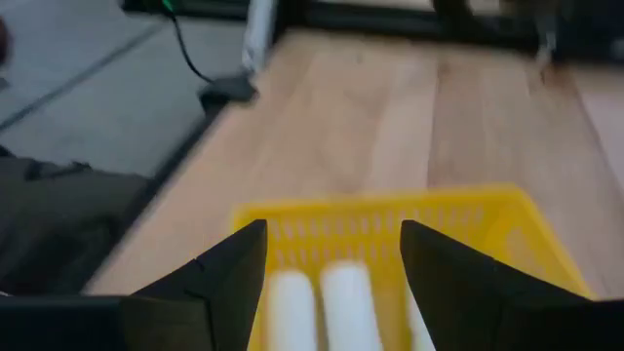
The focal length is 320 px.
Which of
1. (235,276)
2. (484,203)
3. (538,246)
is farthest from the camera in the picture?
(484,203)

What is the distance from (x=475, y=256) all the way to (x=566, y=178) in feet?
0.762

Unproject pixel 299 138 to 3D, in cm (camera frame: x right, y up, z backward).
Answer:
(-0.9, 3.6, -28.5)

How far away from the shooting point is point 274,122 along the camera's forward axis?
303 millimetres

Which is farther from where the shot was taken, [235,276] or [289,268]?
[289,268]

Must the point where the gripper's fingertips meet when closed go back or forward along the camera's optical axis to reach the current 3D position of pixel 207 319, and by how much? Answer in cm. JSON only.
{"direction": "back", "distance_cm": 5.3}

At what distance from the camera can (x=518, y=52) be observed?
37.1cm

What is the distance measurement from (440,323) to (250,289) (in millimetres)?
51

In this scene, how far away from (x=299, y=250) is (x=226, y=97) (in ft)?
0.681

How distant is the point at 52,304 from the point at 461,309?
3.02 inches

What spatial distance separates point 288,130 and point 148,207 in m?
0.134

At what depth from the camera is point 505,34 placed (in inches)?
14.44

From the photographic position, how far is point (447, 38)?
1.271ft

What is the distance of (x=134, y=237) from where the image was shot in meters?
0.224

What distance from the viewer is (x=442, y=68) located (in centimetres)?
35.4

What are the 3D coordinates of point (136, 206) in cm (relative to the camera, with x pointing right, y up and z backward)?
(-13.2, -2.0, -24.1)

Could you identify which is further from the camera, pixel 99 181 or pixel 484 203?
pixel 99 181

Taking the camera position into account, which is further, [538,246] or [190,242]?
[190,242]

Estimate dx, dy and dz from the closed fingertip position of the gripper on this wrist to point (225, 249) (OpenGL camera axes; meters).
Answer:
(-0.032, 0.001, 0.029)

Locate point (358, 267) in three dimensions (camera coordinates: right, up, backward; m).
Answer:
(0.027, -0.049, -0.175)

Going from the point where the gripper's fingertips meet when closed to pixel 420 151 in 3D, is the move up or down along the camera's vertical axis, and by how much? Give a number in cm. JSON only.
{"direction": "up", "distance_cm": 4.2}

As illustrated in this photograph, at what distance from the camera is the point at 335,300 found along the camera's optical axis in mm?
164

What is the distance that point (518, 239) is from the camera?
0.160 metres

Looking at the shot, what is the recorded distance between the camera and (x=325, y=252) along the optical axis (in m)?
0.188

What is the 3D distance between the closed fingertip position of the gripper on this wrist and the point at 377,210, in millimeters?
68

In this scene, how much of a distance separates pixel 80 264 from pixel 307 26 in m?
0.378

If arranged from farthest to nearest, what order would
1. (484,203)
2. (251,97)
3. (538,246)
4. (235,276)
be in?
(251,97) > (484,203) > (538,246) > (235,276)
